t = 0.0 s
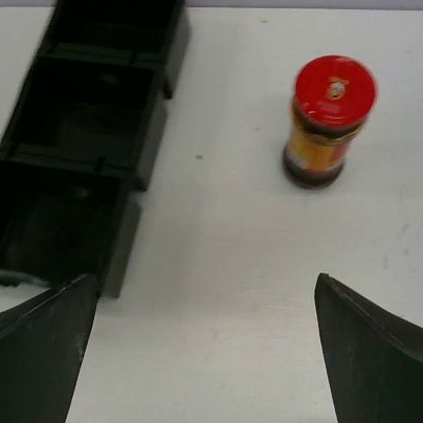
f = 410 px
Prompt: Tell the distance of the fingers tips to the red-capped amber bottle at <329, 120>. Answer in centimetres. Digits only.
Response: 21.9

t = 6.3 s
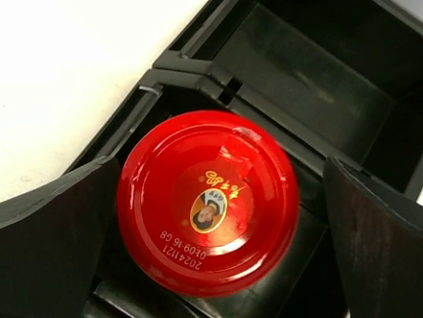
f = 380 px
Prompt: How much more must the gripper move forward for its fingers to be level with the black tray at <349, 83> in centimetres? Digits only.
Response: 14.5

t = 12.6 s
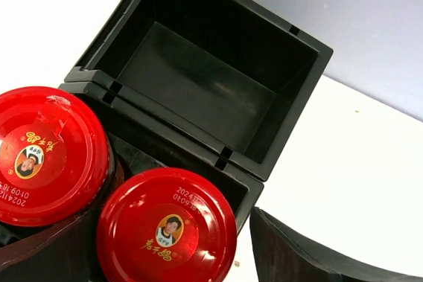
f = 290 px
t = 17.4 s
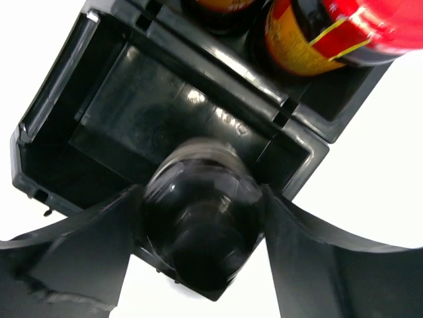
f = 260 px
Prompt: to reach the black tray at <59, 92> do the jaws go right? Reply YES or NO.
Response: NO

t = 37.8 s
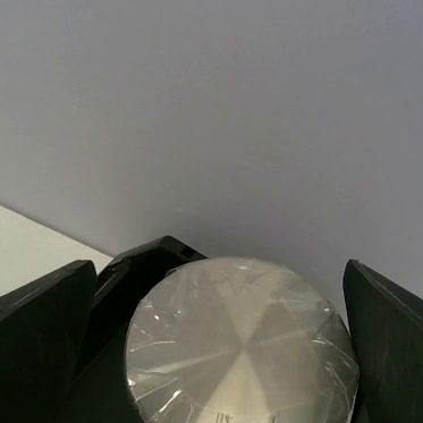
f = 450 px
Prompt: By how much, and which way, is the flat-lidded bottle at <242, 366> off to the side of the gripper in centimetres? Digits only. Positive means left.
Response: -0.8

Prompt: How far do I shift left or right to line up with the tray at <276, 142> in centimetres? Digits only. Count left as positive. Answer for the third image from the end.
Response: -7.1

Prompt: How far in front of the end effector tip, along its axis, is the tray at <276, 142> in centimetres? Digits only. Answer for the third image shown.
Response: 7.6

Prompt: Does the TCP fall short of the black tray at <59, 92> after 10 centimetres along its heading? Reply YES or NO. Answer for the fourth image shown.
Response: NO

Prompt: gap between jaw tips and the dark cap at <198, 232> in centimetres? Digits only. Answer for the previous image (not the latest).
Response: 6.6

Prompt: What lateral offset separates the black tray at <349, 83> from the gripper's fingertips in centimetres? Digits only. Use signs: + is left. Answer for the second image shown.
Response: -10.1

